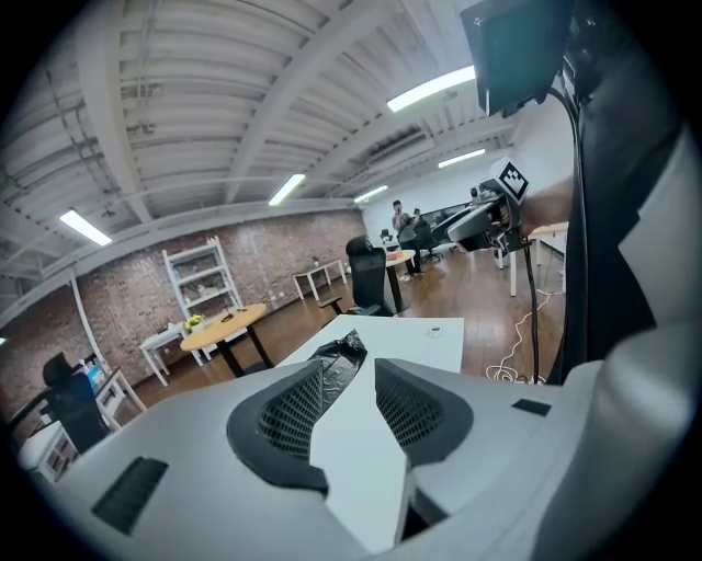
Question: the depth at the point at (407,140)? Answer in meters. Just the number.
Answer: 2.64

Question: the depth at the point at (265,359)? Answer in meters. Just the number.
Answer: 1.75

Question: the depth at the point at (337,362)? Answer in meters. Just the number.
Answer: 0.53

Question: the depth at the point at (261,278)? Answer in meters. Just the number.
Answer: 3.68

